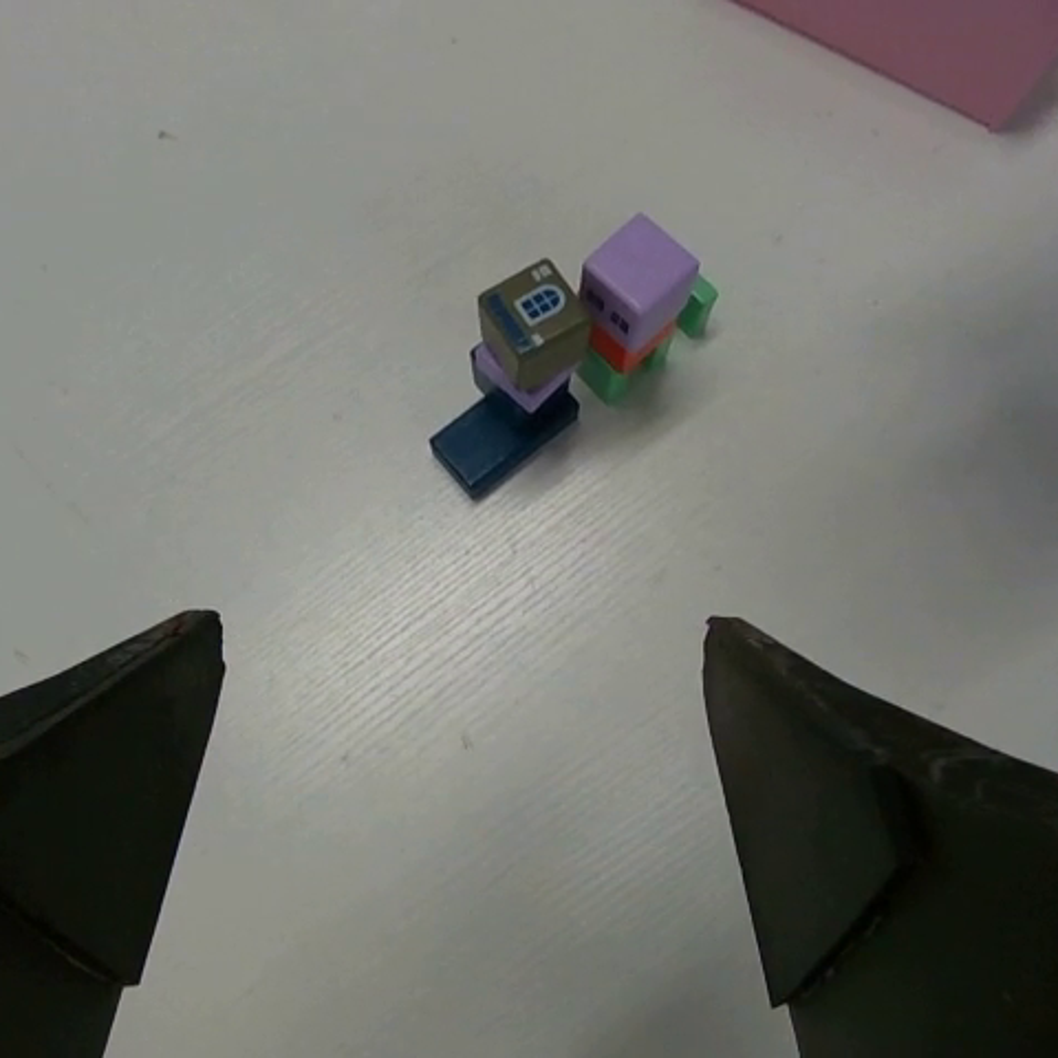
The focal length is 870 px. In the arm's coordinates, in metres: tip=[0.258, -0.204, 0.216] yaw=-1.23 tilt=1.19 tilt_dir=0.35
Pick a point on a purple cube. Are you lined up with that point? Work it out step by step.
Purple cube: pixel (642, 270)
Where the gripper would land, going straight down: (482, 734)
Error right in the picture ~ 0.056 m
Error up in the picture ~ 0.148 m
Picture right, in the arm's axes = (cos(yaw), sin(yaw)) = (cos(-1.23), sin(-1.23)) = (0.334, -0.942)
Picture up, in the arm's axes = (-sin(yaw), cos(yaw)) = (0.942, 0.334)
Move = error right * picture right + error up * picture up = 0.056 * (0.334, -0.942) + 0.148 * (0.942, 0.334) = (0.158, -0.003) m
Goal = tip + move = (0.258, -0.204) + (0.158, -0.003) = (0.416, -0.207) m
Distance to move = sqrt(0.158**2 + (-0.003)**2) = 0.158 m
Lined up (within 0.02 m)? 0.158 >= 0.02, so no
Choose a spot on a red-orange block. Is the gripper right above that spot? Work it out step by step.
Red-orange block: pixel (616, 347)
Where the gripper would land, going straight down: (482, 734)
Error right in the picture ~ 0.050 m
Error up in the picture ~ 0.138 m
Picture right, in the arm's axes = (cos(yaw), sin(yaw)) = (cos(-1.23), sin(-1.23)) = (0.334, -0.942)
Picture up, in the arm's axes = (-sin(yaw), cos(yaw)) = (0.942, 0.334)
Move = error right * picture right + error up * picture up = 0.050 * (0.334, -0.942) + 0.138 * (0.942, 0.334) = (0.147, -0.001) m
Goal = tip + move = (0.258, -0.204) + (0.147, -0.001) = (0.405, -0.205) m
Distance to move = sqrt(0.147**2 + (-0.001)**2) = 0.147 m
Lined up (within 0.02 m)? 0.147 >= 0.02, so no
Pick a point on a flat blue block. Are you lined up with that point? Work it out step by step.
Flat blue block: pixel (494, 439)
Where the gripper would land, going straight down: (482, 734)
Error right in the picture ~ 0.004 m
Error up in the picture ~ 0.119 m
Picture right, in the arm's axes = (cos(yaw), sin(yaw)) = (cos(-1.23), sin(-1.23)) = (0.334, -0.942)
Picture up, in the arm's axes = (-sin(yaw), cos(yaw)) = (0.942, 0.334)
Move = error right * picture right + error up * picture up = 0.004 * (0.334, -0.942) + 0.119 * (0.942, 0.334) = (0.113, 0.036) m
Goal = tip + move = (0.258, -0.204) + (0.113, 0.036) = (0.371, -0.168) m
Distance to move = sqrt(0.113**2 + 0.036**2) = 0.119 m
Lined up (within 0.02 m)? 0.119 >= 0.02, so no
